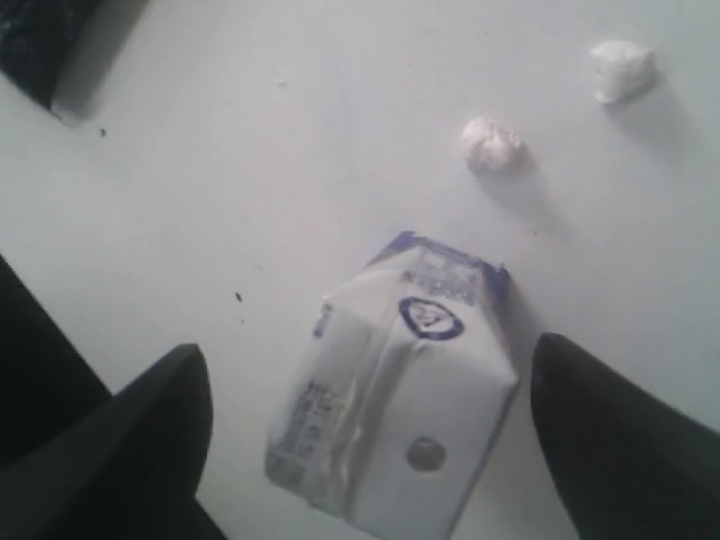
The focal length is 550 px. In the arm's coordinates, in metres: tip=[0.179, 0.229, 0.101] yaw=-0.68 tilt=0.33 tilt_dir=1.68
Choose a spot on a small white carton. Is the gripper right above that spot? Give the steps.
Small white carton: pixel (387, 394)
Going straight down, the gripper lands at: (357, 392)
Gap right in the image: about 0.009 m
Gap up in the image: about 0.007 m
Image right, in the arm's axes = (cos(yaw), sin(yaw)) = (cos(-0.68), sin(-0.68)) = (0.778, -0.629)
Image up, in the arm's axes = (-sin(yaw), cos(yaw)) = (0.629, 0.778)
Move = gap right * image right + gap up * image up = 0.009 * (0.778, -0.629) + 0.007 * (0.629, 0.778) = (0.011, 0.000) m
New position = tip + move = (0.179, 0.229) + (0.011, 0.000) = (0.190, 0.229) m
Distance to move = sqrt(0.011^2 + 0.000^2) = 0.011 m
Lined up (within 0.02 m)? 0.011 < 0.02, so yes
